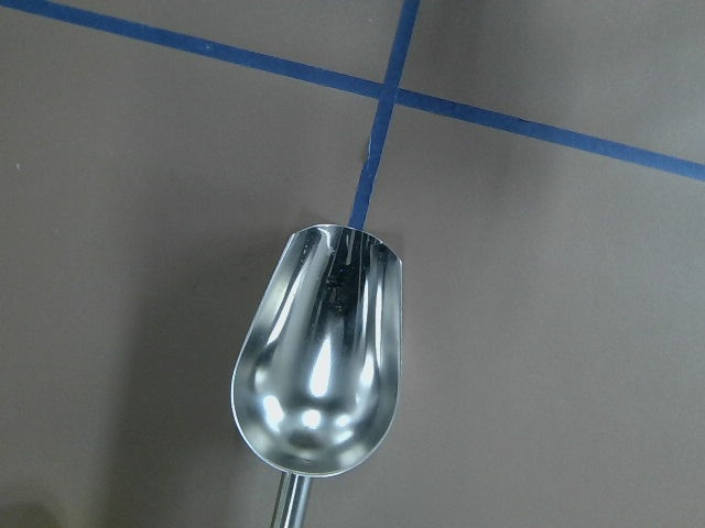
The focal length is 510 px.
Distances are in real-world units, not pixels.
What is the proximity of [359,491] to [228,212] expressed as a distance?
7.98 inches

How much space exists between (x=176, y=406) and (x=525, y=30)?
1.088ft

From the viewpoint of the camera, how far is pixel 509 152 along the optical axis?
0.328m

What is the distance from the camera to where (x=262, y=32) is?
32.2cm

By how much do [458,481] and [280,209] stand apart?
215 millimetres

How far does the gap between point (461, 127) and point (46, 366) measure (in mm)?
310

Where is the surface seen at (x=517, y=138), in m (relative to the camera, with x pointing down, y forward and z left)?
(-0.080, 0.328, -0.105)

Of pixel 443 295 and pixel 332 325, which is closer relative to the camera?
pixel 332 325

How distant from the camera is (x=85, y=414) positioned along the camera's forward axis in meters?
0.332

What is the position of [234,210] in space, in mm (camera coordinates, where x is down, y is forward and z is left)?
(-33, 327, 77)

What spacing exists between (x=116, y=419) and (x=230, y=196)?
6.47 inches

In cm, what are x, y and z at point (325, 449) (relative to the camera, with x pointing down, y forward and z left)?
(10.8, 29.5, 1.6)

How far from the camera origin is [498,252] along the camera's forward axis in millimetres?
332

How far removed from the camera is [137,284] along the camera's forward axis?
32.9 cm

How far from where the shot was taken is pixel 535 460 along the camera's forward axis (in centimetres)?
33.9

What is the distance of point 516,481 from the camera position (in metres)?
0.339

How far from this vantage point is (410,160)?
328mm

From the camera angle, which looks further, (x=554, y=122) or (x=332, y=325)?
(x=554, y=122)

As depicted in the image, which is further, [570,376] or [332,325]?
[570,376]

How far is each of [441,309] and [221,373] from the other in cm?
14.9

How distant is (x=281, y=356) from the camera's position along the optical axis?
0.303 metres
